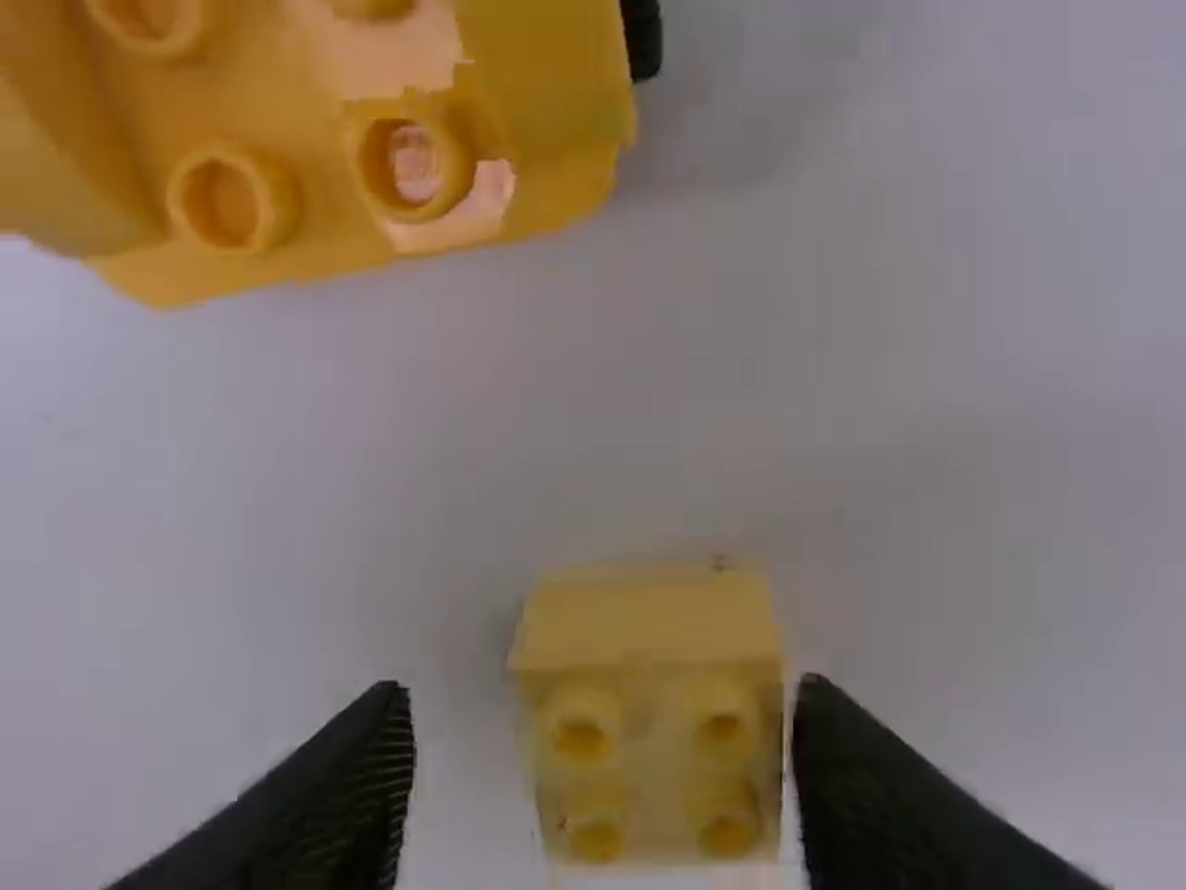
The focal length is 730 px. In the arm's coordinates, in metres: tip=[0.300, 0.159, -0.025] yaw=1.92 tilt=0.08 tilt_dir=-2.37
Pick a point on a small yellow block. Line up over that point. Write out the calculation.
Small yellow block: pixel (651, 642)
Where the gripper would land: (600, 720)
Gap right in the image ≈ 0.006 m
Gap up in the image ≈ 0.015 m
Image right, in the arm's axes = (cos(yaw), sin(yaw)) = (cos(1.92), sin(1.92)) = (-0.342, 0.940)
Image up, in the arm's axes = (-sin(yaw), cos(yaw)) = (-0.940, -0.342)
Move = gap right · image right + gap up · image up = 0.006 · (-0.342, 0.940) + 0.015 · (-0.940, -0.342) = (-0.016, 0.001) m
Target = tip + move = (0.300, 0.159) + (-0.016, 0.001) = (0.284, 0.160) m
Length of the move = √((-0.016)² + 0.001²) = 0.016 m
Already lined up (within 0.02 m)? 0.016 < 0.02, so yes
